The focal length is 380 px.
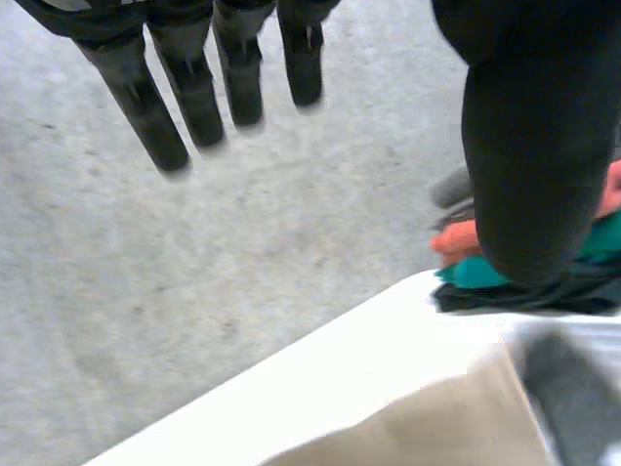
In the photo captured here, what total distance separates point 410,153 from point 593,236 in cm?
57.6

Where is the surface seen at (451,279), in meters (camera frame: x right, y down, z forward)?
(0.182, 0.060, 0.492)

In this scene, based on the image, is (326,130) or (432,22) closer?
(326,130)

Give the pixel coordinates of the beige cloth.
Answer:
[437, 420]

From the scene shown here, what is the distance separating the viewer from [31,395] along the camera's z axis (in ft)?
1.488

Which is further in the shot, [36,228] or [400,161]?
[400,161]

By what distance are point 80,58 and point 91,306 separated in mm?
355

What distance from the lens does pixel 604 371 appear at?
279 millimetres

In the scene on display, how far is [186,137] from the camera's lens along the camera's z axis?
61.3cm

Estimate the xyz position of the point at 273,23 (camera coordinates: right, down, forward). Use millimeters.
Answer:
(-72, -412, 754)

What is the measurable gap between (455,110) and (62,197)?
94.7cm

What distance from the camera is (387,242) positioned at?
0.817 metres

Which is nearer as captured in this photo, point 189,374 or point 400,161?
point 189,374

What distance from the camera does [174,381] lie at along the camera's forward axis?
54.2 cm

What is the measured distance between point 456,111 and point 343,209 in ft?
1.702

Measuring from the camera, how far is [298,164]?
0.727 metres

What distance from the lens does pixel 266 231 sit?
2.180ft

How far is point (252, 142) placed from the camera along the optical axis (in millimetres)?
680
